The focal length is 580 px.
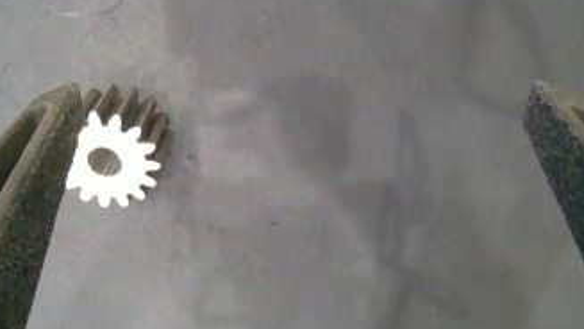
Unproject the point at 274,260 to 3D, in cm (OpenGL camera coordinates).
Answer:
(-1.1, -5.2, -32.3)

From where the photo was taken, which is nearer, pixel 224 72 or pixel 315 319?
pixel 224 72

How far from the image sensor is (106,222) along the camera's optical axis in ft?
1.019

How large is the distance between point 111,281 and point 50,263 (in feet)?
0.118

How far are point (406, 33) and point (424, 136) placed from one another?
5.3 centimetres

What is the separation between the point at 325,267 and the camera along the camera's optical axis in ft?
1.068

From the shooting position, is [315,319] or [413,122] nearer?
[413,122]

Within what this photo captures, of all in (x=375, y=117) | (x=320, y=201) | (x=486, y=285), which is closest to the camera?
(x=375, y=117)

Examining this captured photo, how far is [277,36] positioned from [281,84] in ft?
0.077

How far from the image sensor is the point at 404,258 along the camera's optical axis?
0.321m

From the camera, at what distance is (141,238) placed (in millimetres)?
316

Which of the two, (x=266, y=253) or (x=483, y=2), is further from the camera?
(x=266, y=253)

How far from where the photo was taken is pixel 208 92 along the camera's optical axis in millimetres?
268

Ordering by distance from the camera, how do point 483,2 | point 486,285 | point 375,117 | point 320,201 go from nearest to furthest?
point 483,2
point 375,117
point 320,201
point 486,285

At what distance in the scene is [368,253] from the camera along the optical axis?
1.048ft

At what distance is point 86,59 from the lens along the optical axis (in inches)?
10.24

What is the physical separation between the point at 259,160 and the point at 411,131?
74 millimetres

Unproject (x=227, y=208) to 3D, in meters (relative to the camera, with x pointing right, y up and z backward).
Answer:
(-0.034, -0.023, -0.304)

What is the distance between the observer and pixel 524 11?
0.247 meters

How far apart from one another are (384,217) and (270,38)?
0.372 ft

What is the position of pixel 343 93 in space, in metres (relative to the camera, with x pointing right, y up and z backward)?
(0.023, 0.033, -0.269)

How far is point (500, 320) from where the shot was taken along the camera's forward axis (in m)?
0.345

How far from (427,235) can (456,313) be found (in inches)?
2.38
